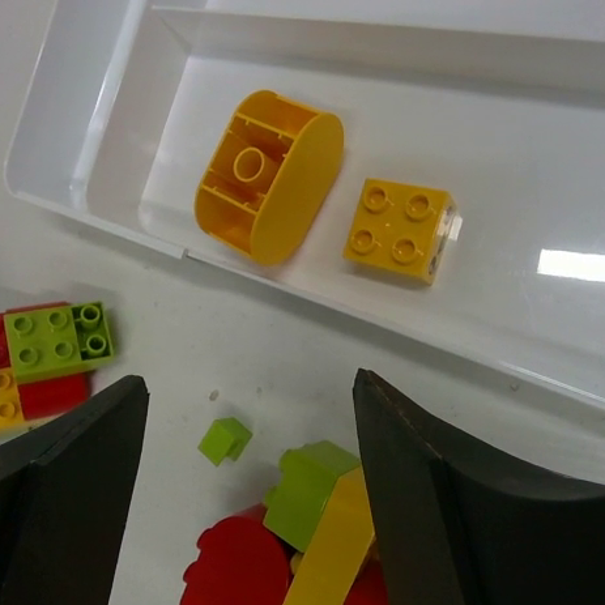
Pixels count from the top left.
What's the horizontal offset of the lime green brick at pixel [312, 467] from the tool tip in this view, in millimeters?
21 millimeters right
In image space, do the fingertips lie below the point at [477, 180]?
yes
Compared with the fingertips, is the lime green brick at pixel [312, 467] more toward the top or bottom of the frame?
bottom
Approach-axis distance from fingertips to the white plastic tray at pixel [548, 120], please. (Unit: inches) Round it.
4 inches
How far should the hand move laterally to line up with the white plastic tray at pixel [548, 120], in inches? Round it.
4 inches right
